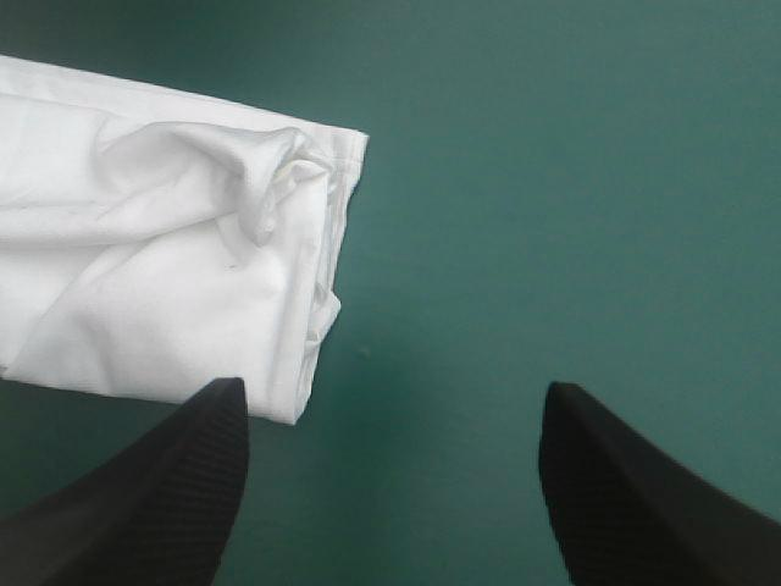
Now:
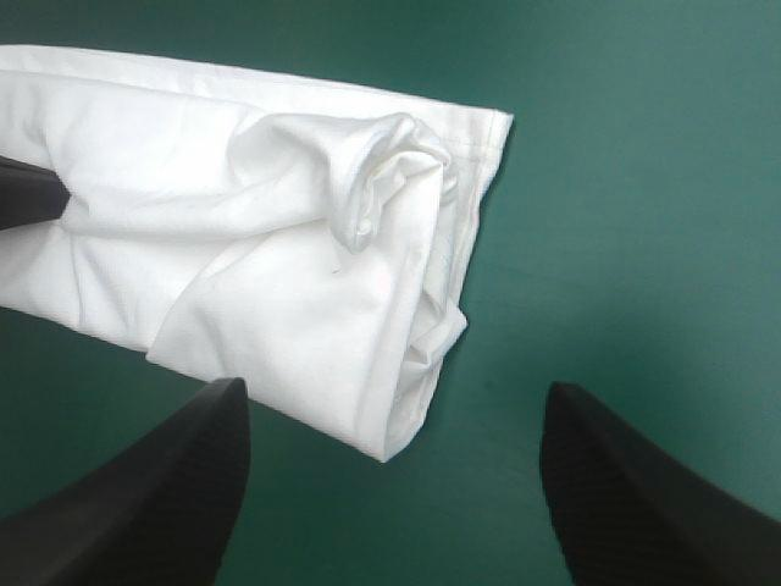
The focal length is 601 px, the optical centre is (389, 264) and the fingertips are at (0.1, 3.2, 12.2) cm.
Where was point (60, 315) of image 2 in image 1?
out of view
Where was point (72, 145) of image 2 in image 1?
out of view
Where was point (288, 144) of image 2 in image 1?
[183, 150]
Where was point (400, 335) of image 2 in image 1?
[303, 315]
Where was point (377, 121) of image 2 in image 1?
[276, 133]
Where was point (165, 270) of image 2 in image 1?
[22, 281]
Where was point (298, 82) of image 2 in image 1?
[160, 91]
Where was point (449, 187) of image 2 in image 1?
[331, 191]
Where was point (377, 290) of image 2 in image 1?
[273, 280]
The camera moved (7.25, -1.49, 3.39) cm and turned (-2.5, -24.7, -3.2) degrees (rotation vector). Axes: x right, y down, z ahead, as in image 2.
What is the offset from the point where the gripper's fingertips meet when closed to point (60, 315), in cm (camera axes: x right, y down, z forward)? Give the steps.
Match in image 1: out of view, so can't triangulate
Depth: about 30.8 cm
Right of the camera: about -16.6 cm
Down from the camera: about 2.6 cm
From the fingertips = (right, down, depth) - fingertips = (-16.6, 2.6, 30.8) - (0.1, 3.2, 12.2) = (-16.7, -0.6, 18.6) cm
Would closing now pinch that exact spot? no
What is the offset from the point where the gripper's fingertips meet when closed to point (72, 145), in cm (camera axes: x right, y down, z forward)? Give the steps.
Match in image 1: out of view, so can't triangulate
Depth: about 31.3 cm
Right of the camera: about -16.3 cm
Down from the camera: about -6.1 cm
From the fingertips = (right, down, depth) - fingertips = (-16.3, -6.1, 31.3) - (0.1, 3.2, 12.2) = (-16.4, -9.3, 19.1) cm
Would closing now pinch that exact spot? no
